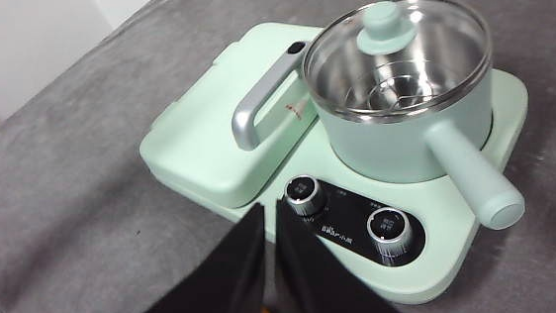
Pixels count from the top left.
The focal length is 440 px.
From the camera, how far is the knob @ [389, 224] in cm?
35.2 cm

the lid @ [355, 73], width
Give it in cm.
9.6 cm

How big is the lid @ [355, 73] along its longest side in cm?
15.1 cm

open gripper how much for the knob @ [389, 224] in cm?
3.1 cm

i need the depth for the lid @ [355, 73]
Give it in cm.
42.4 cm

